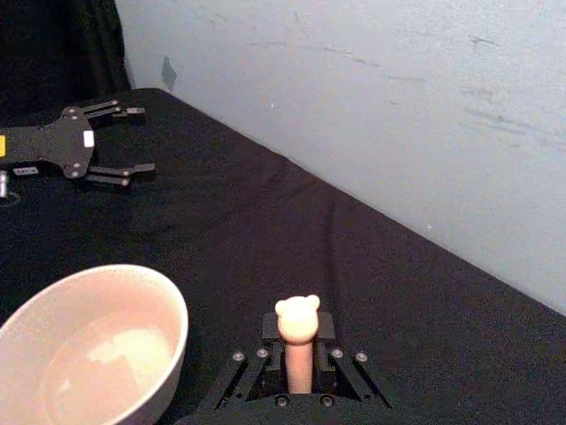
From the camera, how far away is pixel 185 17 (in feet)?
2.028

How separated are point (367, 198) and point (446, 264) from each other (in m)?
0.138

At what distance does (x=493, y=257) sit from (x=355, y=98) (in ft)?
0.795

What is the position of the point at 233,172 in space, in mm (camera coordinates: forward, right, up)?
(533, -73, 62)

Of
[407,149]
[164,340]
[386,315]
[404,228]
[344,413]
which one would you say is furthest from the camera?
[404,228]

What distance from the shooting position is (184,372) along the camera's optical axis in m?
0.294

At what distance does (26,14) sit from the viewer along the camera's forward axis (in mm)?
733

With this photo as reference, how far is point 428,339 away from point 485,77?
0.245m

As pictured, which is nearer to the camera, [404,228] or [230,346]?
[230,346]

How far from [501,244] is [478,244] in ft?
0.082

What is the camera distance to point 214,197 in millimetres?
483

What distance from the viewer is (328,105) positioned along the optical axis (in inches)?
18.29

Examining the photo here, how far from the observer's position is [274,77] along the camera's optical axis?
0.518 meters

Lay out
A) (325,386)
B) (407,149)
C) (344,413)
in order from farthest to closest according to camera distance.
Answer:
(407,149) → (325,386) → (344,413)

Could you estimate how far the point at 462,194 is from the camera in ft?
1.238

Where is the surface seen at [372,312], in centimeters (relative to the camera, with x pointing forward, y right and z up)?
(34.1, 9.0, -9.9)

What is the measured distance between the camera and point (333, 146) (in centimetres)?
49.0

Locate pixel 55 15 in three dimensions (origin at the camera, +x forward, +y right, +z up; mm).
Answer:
(765, -500, 437)

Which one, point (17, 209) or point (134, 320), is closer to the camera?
point (134, 320)

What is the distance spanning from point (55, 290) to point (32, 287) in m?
0.116

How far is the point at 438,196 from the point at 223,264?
0.257 metres

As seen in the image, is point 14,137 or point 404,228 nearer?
point 14,137

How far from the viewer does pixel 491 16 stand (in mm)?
290
